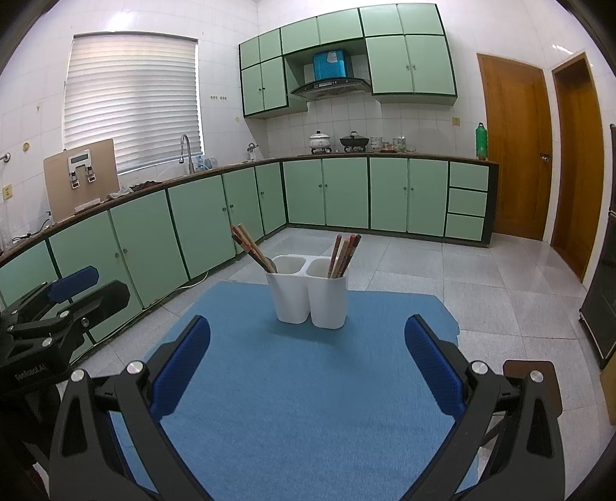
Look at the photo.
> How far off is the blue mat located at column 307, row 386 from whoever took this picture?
Looks like 32.5 cm.
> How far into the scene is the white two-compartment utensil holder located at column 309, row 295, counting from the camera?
43.2 cm or so.
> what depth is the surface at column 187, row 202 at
It's about 148.4 cm away.
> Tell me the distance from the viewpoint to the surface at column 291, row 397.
Roughly 30.6 cm from the viewpoint.
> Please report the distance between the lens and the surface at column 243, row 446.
22.8 cm.
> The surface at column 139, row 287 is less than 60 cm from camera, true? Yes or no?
No
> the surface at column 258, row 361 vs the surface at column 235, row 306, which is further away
The surface at column 235, row 306 is the farther one.
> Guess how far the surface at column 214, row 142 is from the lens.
Roughly 219.5 cm.
